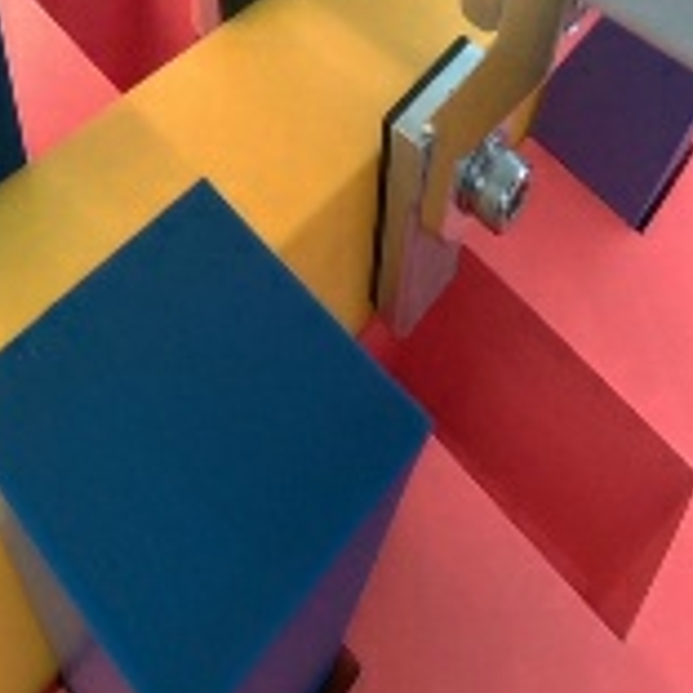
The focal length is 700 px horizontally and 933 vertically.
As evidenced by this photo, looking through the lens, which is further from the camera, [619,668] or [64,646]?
[619,668]

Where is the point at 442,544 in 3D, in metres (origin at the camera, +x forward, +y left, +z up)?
(0.121, -0.016, -0.026)

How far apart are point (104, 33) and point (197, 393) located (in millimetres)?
152

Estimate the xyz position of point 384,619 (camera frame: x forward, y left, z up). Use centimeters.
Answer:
(11.3, -0.6, -3.3)

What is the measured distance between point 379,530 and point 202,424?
0.020 meters

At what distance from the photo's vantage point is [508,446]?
0.171m

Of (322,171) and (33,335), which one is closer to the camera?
(33,335)

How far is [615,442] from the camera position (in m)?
0.149

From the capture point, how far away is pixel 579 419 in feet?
0.500

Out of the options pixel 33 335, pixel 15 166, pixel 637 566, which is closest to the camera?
pixel 33 335

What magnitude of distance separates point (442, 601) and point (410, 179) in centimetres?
5.2

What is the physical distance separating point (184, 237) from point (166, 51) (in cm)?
14.1

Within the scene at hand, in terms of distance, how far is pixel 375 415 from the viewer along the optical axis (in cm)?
6.3

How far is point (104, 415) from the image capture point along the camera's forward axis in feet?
0.193

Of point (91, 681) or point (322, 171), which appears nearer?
point (91, 681)

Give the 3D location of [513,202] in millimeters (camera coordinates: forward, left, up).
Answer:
(114, -27, 17)

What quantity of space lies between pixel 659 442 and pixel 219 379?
0.354 feet

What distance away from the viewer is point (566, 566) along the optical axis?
0.568ft

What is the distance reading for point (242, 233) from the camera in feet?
0.231

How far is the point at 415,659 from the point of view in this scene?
0.366ft

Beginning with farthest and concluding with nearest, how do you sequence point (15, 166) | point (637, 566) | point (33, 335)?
point (637, 566)
point (15, 166)
point (33, 335)

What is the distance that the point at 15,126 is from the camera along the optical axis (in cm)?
9.7
